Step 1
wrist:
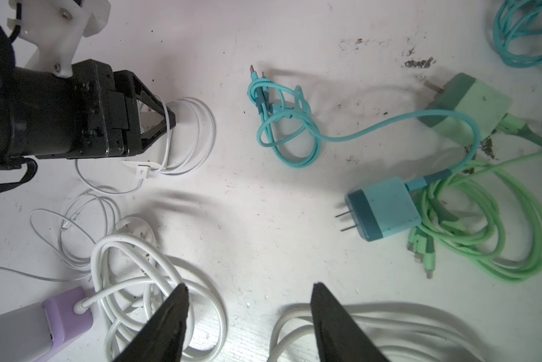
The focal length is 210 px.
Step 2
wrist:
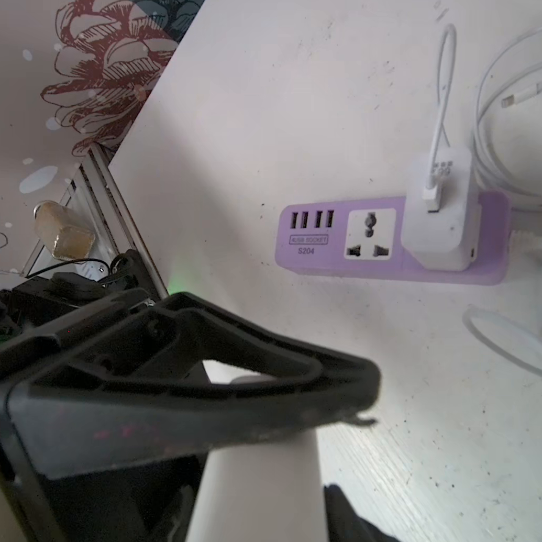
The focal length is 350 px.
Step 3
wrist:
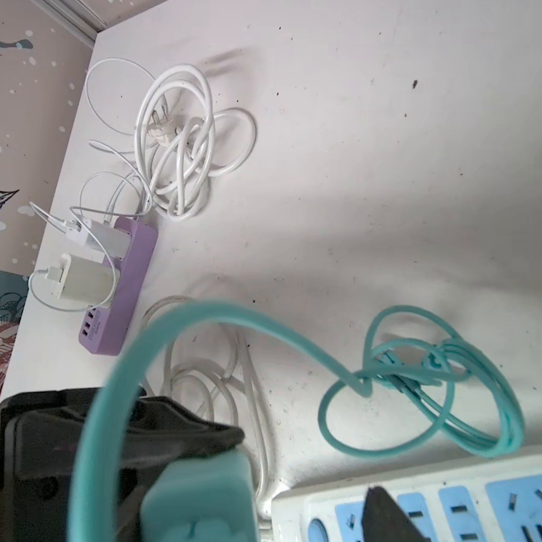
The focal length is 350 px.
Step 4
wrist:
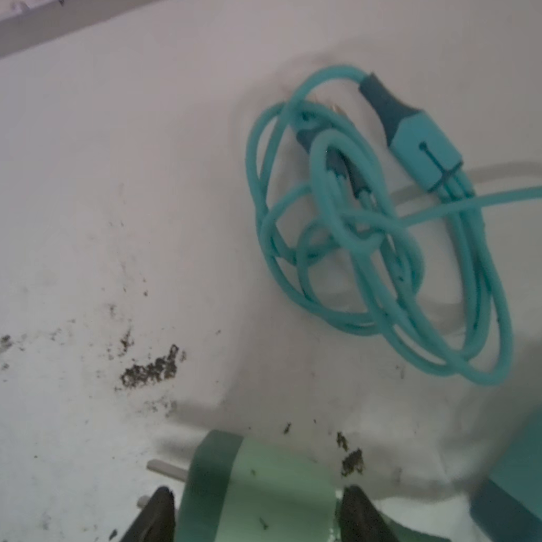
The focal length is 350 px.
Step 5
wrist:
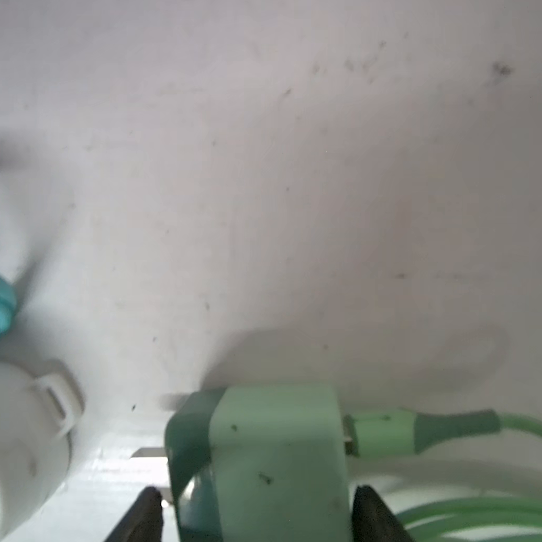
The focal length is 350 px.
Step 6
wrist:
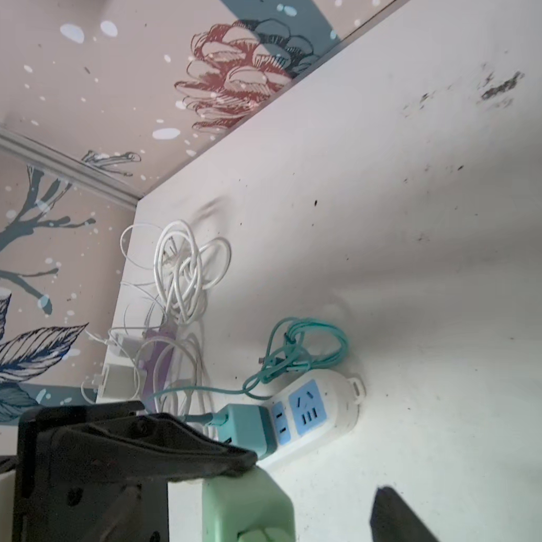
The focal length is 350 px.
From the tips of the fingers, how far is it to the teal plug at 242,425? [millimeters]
213 millimeters.
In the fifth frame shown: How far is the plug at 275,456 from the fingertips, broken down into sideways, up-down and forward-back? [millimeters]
5 millimeters right, then 18 millimeters up, then 1 millimeter back.
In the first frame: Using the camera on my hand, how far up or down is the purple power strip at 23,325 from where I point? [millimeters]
128 millimeters down.
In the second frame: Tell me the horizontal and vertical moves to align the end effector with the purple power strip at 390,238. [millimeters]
92 millimeters right, then 16 millimeters up.
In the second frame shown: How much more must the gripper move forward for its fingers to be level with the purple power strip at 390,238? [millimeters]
169 millimeters.
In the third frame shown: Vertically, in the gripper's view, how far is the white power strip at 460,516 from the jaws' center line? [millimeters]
97 millimeters down.
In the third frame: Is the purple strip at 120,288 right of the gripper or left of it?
Left.
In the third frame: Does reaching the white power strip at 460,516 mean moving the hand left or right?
Right.
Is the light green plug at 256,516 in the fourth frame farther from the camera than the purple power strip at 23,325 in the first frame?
No.
